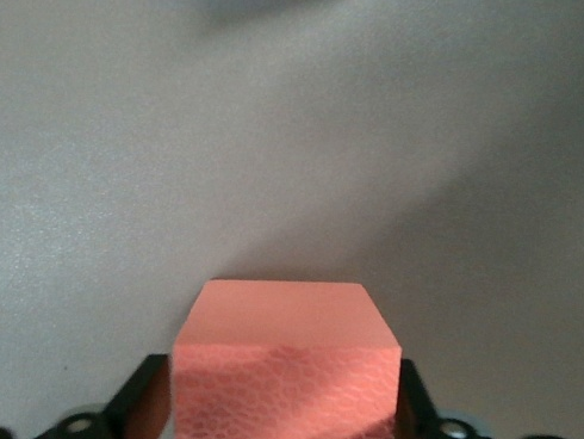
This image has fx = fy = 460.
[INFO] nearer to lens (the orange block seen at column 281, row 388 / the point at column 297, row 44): the orange block seen at column 281, row 388
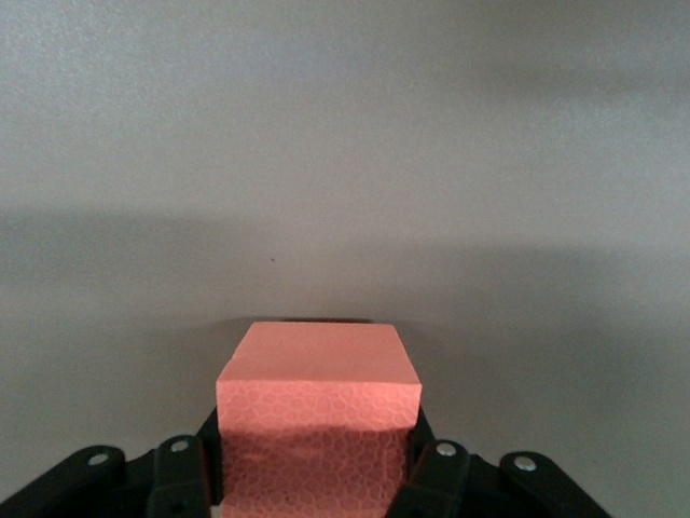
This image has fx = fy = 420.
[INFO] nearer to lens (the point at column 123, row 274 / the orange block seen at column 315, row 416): the orange block seen at column 315, row 416
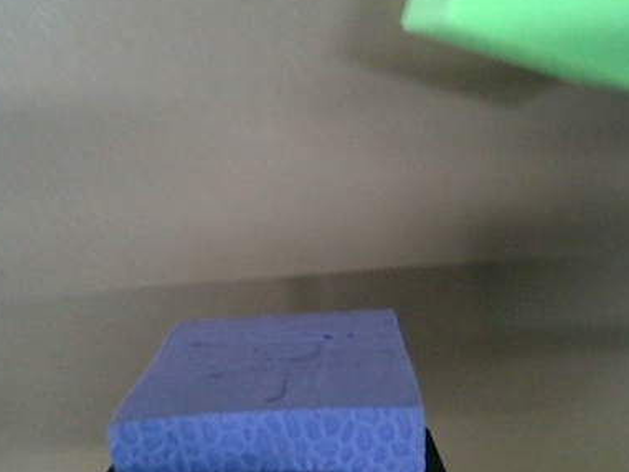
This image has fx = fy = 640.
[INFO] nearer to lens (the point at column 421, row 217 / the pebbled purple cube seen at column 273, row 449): the pebbled purple cube seen at column 273, row 449
